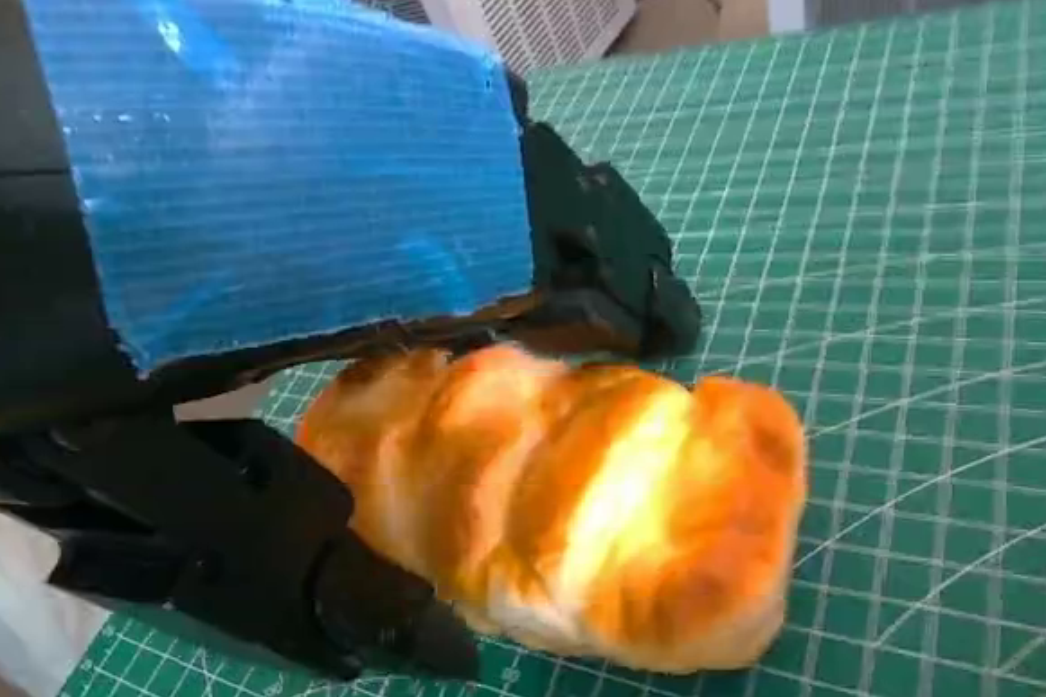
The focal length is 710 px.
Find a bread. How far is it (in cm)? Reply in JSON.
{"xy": [578, 505], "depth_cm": 12.1}
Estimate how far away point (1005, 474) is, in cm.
13.9
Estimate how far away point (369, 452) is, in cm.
14.2
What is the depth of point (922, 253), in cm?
17.8
